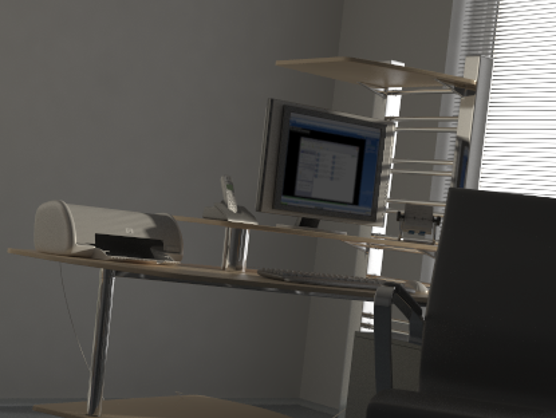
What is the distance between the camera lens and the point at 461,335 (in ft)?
9.78

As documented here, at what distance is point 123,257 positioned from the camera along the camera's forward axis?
11.7 ft

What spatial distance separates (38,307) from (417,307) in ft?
8.91

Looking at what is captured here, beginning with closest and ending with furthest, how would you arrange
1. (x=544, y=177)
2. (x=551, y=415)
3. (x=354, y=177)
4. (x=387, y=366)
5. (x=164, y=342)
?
(x=551, y=415) → (x=387, y=366) → (x=354, y=177) → (x=544, y=177) → (x=164, y=342)

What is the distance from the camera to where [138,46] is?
18.0ft

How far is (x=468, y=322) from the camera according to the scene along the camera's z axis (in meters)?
2.98

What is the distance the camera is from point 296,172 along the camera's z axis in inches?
158

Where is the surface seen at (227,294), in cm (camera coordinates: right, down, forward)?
(-25, 42, 583)

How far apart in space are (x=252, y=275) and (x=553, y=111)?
6.80 feet

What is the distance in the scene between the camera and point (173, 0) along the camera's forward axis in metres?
5.58

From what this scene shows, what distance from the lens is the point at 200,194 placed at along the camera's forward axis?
5.71 meters

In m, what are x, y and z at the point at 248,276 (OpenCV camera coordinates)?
(-0.09, 0.20, 3.56)

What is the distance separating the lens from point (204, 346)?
5763 millimetres

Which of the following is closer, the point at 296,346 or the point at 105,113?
the point at 105,113

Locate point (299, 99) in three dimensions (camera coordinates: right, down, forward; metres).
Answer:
(0.11, -0.54, 6.03)

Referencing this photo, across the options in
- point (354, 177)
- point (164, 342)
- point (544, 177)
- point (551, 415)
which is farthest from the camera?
point (164, 342)

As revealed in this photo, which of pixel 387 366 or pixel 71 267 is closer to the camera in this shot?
pixel 387 366

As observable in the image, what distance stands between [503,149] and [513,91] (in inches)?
10.4

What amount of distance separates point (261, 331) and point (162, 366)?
58cm

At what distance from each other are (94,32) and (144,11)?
27 cm

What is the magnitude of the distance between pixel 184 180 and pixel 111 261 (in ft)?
7.05

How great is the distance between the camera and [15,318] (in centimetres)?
519

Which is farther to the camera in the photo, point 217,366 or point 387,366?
point 217,366
